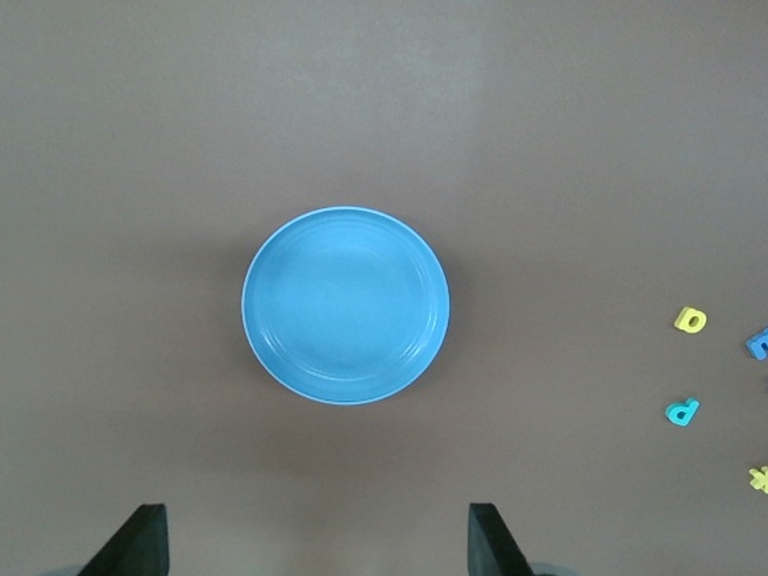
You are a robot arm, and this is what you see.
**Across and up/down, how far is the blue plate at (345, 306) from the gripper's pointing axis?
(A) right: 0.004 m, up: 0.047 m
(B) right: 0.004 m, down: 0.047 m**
(A) right: 0.004 m, up: 0.047 m

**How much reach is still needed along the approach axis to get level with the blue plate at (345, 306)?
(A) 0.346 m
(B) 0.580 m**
(A) 0.346 m

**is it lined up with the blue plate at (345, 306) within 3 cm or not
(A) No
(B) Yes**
(A) No

